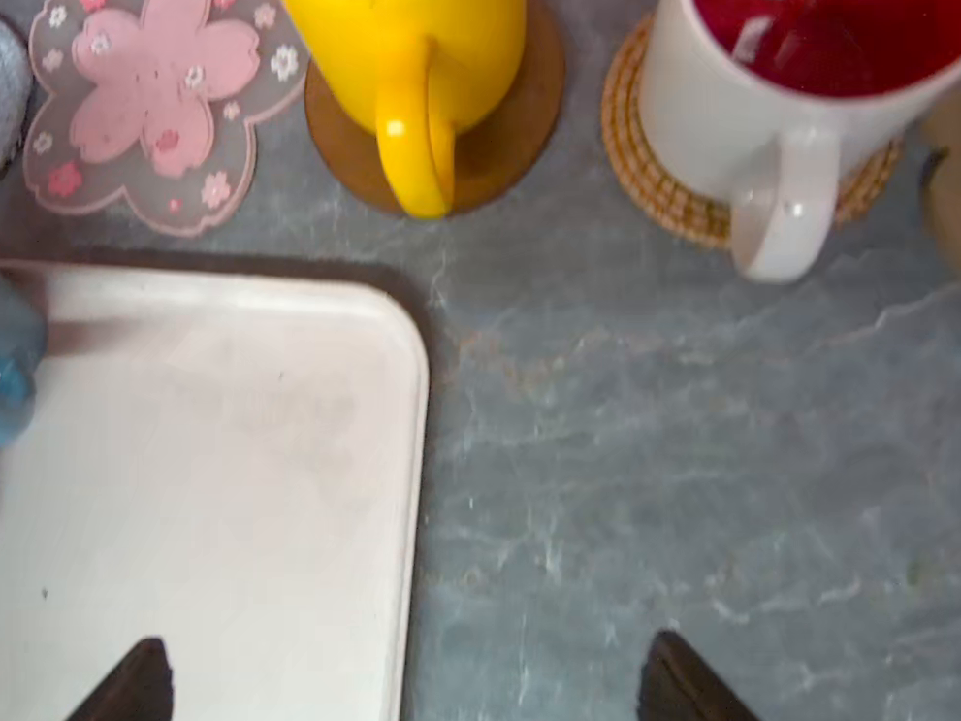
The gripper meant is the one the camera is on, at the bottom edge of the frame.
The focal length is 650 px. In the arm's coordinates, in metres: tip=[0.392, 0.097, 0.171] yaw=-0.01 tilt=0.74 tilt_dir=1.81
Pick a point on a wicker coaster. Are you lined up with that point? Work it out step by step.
Wicker coaster: at (626, 144)
Where the gripper would land if lowered straight down: (491, 567)
Offset right in the image ≈ 0.058 m
Offset up in the image ≈ 0.151 m
Image right, in the arm's axes = (cos(yaw), sin(yaw)) = (cos(-0.01), sin(-0.01)) = (1.000, -0.010)
Image up, in the arm's axes = (-sin(yaw), cos(yaw)) = (0.010, 1.000)
Move = offset right × image right + offset up × image up = 0.058 × (1.000, -0.010) + 0.151 × (0.010, 1.000) = (0.060, 0.150) m
New position = tip + move = (0.392, 0.097) + (0.060, 0.150) = (0.452, 0.247) m
Length of the move = √(0.060² + 0.150²) = 0.162 m
Lined up (within 0.02 m)? 0.162 ≥ 0.02, so no
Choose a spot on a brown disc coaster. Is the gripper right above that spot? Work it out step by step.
Brown disc coaster: at (535, 85)
Where the gripper would land if lowered straight down: (491, 567)
Offset right in the image ≈ 0.023 m
Offset up in the image ≈ 0.174 m
Image right, in the arm's axes = (cos(yaw), sin(yaw)) = (cos(-0.01), sin(-0.01)) = (1.000, -0.010)
Image up, in the arm's axes = (-sin(yaw), cos(yaw)) = (0.010, 1.000)
Move = offset right × image right + offset up × image up = 0.023 × (1.000, -0.010) + 0.174 × (0.010, 1.000) = (0.025, 0.174) m
New position = tip + move = (0.392, 0.097) + (0.025, 0.174) = (0.417, 0.271) m
Length of the move = √(0.025² + 0.174²) = 0.176 m
Lined up (within 0.02 m)? 0.176 ≥ 0.02, so no
